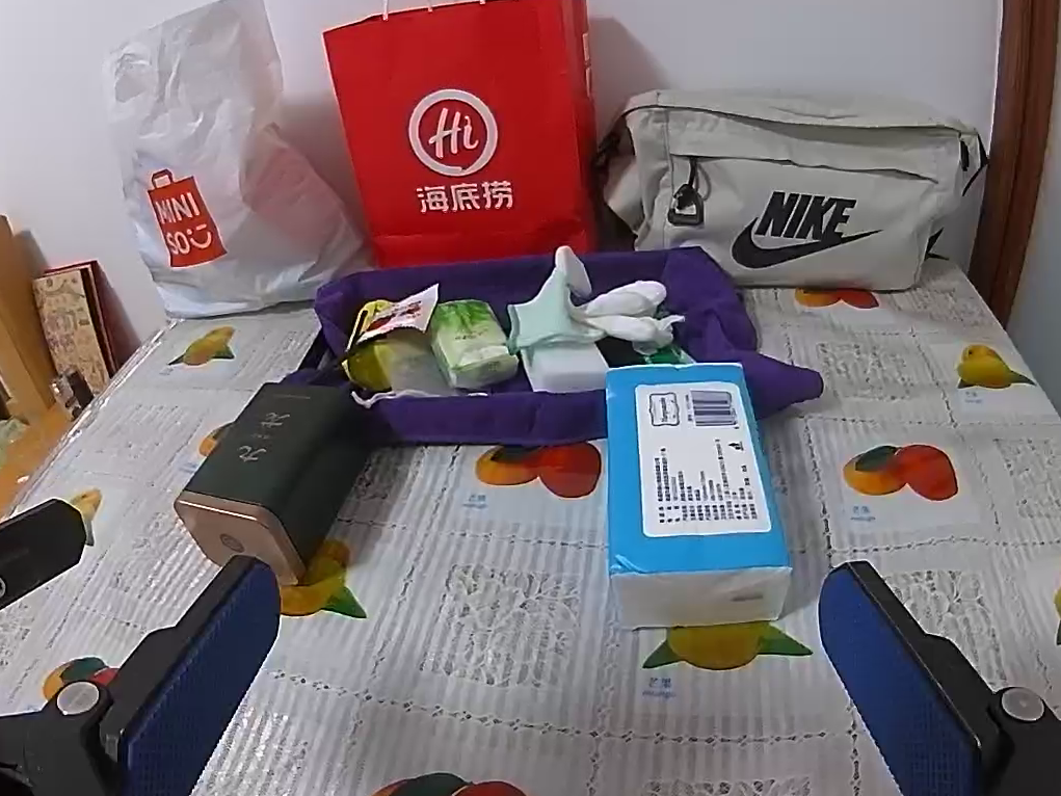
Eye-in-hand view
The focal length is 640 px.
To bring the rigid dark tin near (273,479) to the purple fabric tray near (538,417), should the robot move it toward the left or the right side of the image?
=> right
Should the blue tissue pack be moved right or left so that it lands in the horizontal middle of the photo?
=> left
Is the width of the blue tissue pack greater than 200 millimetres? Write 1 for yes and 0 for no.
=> 0
